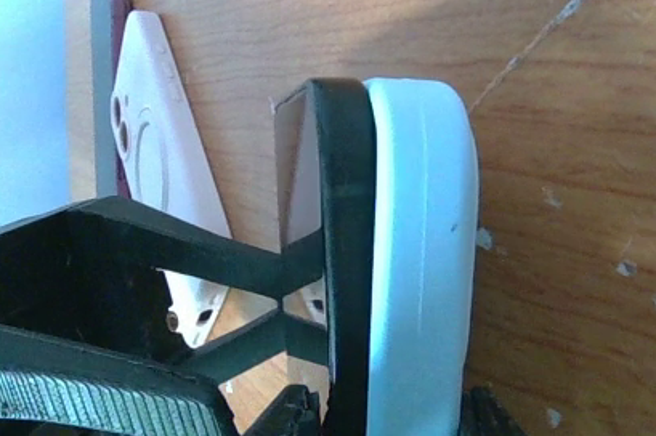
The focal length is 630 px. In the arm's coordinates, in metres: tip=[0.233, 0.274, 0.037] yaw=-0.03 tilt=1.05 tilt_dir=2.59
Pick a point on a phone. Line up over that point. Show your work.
Phone: at (421, 231)
Spot straight below the gripper: (523, 376)
Offset right in the picture ≈ 0.021 m, after correcting for the viewing angle (in raw pixels, the point is left of the landing spot)
Offset up in the picture ≈ 0.029 m
Picture right, in the arm's axes = (cos(yaw), sin(yaw)) = (cos(-0.03), sin(-0.03)) = (1.000, -0.030)
Picture up, in the arm's axes = (-sin(yaw), cos(yaw)) = (0.030, 1.000)
Move = offset right · picture right + offset up · picture up = 0.021 · (1.000, -0.030) + 0.029 · (0.030, 1.000) = (0.022, 0.028) m
Target = tip + move = (0.233, 0.274) + (0.022, 0.028) = (0.255, 0.302) m
Distance to move = √(0.022² + 0.028²) = 0.036 m
Lined up to begin with (within 0.02 m)? 0.036 ≥ 0.02, so no
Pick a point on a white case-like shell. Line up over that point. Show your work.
White case-like shell: at (164, 175)
Spot straight below the gripper: (523, 376)
Offset right in the picture ≈ -0.185 m
Offset up in the picture ≈ 0.036 m
Picture right, in the arm's axes = (cos(yaw), sin(yaw)) = (cos(-0.03), sin(-0.03)) = (1.000, -0.030)
Picture up, in the arm's axes = (-sin(yaw), cos(yaw)) = (0.030, 1.000)
Move = offset right · picture right + offset up · picture up = -0.185 · (1.000, -0.030) + 0.036 · (0.030, 1.000) = (-0.184, 0.042) m
Target = tip + move = (0.233, 0.274) + (-0.184, 0.042) = (0.049, 0.316) m
Distance to move = √((-0.184)² + 0.042²) = 0.189 m
Lined up to begin with (within 0.02 m)? 0.189 ≥ 0.02, so no
